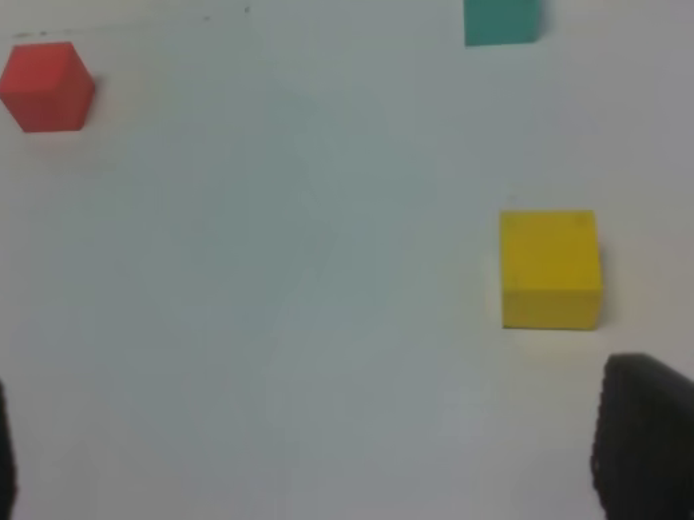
How far should the end effector advance along its axis to be level with the yellow cube @ (550, 249)? (in cm) Digits only. 20.3
How far should the end effector advance along its axis to be level with the red block @ (44, 88)? (in cm) Digits only. 34.4
To grab the red block @ (44, 88), do I steer left or right? left
Which way, and how far, should the hand shift sideways to be centered on the yellow cube @ (550, 249)? (in cm) Digits only. Count right as positive. 12.1
